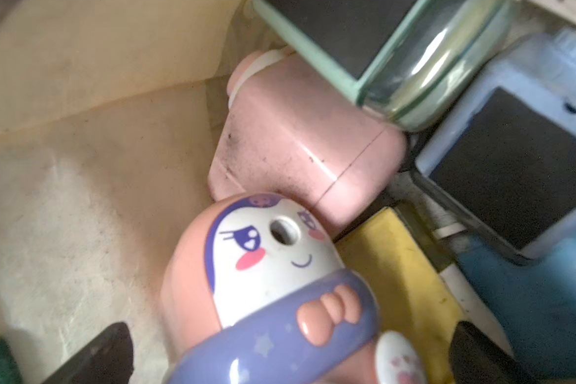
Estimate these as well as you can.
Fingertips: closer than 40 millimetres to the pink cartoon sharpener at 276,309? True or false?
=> True
